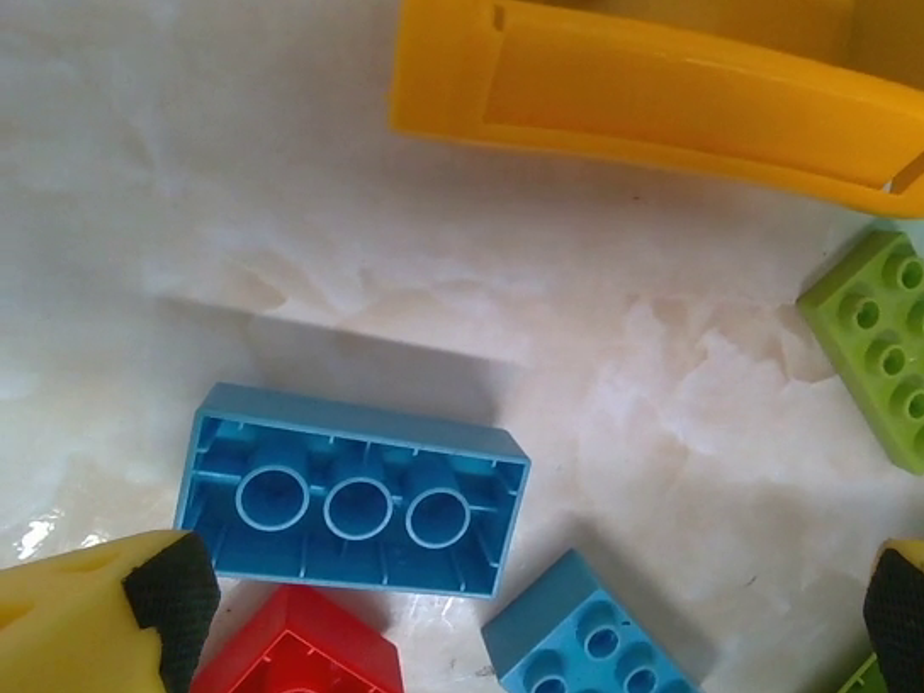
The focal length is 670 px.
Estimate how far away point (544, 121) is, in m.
0.114
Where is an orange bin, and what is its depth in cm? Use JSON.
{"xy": [885, 31], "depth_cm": 15.2}
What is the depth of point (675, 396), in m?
0.171
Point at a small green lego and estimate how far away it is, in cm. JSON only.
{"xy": [877, 318], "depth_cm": 16.8}
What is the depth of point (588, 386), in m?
0.164
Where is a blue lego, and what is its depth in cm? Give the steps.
Position in the image: (303, 490)
Edge pixels: (183, 472), (511, 527)
Size in the image = sqrt((511 - 183)**2 + (527 - 472)**2) = 333 px
Physical size ~ 6.3 cm
Distance = focal length * physical size / size in the image = 670 * 6.3 / 333 = 12.7 cm
